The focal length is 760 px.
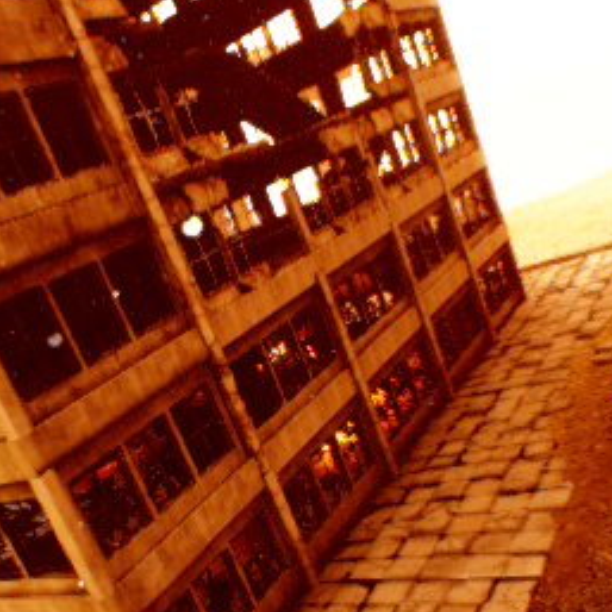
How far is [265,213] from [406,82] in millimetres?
11193

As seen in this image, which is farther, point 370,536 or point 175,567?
point 370,536

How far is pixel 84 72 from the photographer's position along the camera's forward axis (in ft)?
47.6

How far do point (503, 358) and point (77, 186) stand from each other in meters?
17.4

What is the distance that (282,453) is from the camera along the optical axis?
54.5ft

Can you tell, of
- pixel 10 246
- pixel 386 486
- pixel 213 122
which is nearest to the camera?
pixel 10 246

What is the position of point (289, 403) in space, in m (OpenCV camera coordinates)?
(-0.42, 2.32, 17.51)

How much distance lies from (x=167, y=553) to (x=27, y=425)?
3620 millimetres

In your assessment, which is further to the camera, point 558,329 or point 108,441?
point 558,329

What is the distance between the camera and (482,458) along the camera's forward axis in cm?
1978

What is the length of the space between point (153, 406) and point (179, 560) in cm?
290

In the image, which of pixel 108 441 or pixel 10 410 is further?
pixel 108 441

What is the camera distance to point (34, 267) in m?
12.4

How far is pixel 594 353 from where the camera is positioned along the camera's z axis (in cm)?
2364

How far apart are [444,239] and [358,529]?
13.2 m

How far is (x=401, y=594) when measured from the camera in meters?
14.8

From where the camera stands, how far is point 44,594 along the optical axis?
12529mm

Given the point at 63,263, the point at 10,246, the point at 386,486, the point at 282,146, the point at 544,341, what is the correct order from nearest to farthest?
the point at 10,246
the point at 63,263
the point at 386,486
the point at 282,146
the point at 544,341

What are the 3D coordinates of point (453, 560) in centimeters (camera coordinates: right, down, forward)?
(301, 528, 1537)

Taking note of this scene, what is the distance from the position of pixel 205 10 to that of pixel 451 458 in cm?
1962

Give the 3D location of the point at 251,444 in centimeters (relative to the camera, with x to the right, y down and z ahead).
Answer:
(-117, 294, 1567)

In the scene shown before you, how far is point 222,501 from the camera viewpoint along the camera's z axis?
14579 millimetres

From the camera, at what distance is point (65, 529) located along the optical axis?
1139cm
